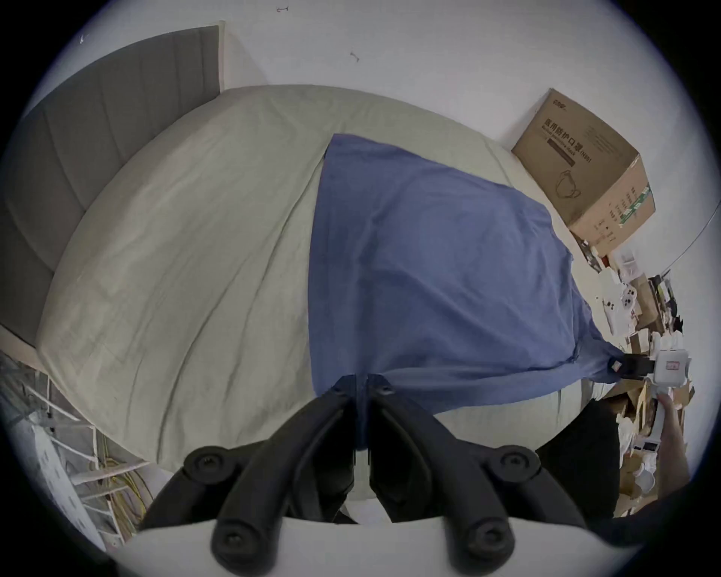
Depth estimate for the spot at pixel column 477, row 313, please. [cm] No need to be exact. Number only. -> 24
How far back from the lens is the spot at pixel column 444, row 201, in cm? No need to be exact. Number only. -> 34
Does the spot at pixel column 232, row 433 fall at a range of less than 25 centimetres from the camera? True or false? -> true
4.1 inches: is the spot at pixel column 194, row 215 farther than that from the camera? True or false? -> true
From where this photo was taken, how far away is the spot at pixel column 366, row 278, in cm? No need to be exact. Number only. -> 23
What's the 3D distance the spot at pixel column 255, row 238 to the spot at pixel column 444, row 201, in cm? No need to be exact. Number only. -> 31
